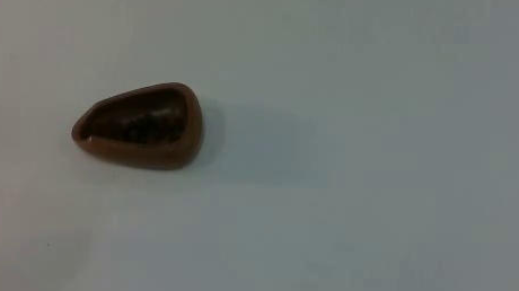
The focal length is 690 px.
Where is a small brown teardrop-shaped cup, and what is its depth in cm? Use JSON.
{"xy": [149, 126], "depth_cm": 52.5}
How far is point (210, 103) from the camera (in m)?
0.551
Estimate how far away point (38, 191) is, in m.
0.498
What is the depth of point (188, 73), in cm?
57.5
